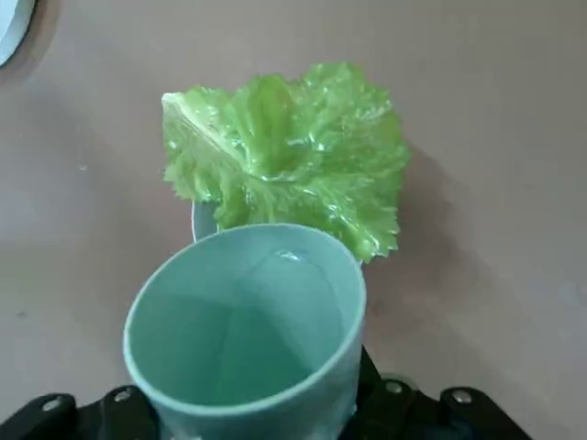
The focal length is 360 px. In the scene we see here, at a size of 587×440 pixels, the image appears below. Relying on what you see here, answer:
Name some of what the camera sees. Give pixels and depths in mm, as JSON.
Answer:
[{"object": "lettuce", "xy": [293, 151], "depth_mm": 194}, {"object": "smaller grey dish", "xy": [203, 220], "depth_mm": 233}, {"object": "green cup", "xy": [247, 321], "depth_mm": 152}]

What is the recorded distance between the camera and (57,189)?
0.365 m

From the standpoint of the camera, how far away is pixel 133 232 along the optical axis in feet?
1.037

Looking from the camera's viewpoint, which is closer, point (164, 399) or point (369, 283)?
point (164, 399)

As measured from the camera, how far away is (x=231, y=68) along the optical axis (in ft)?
0.937

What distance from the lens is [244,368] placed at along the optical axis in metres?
0.155

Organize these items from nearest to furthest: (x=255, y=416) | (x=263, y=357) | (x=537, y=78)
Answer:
(x=255, y=416) < (x=263, y=357) < (x=537, y=78)

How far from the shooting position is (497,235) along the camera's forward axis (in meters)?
0.201

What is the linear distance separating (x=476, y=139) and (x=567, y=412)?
153 millimetres

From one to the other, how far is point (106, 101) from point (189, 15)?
0.116m

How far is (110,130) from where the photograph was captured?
1.112 ft

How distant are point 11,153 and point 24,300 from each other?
0.169 meters

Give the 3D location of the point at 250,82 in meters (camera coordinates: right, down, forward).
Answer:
(-0.022, -0.071, 0.181)

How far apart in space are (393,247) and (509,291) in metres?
0.082

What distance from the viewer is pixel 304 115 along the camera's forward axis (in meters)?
0.190

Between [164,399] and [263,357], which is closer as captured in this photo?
[164,399]

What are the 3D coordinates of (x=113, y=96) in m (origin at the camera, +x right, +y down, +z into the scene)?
(-0.175, -0.121, 0.341)

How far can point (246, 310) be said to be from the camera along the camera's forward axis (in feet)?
0.493
